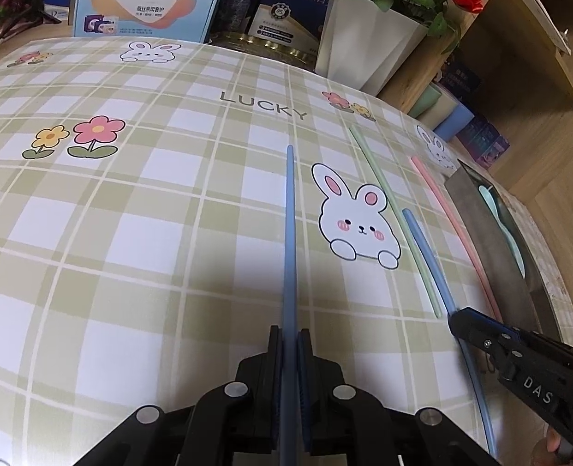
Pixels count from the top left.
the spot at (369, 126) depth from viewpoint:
34 cm
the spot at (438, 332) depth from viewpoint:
17 cm
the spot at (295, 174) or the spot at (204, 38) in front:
The spot at (295, 174)
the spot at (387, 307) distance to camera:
16 cm
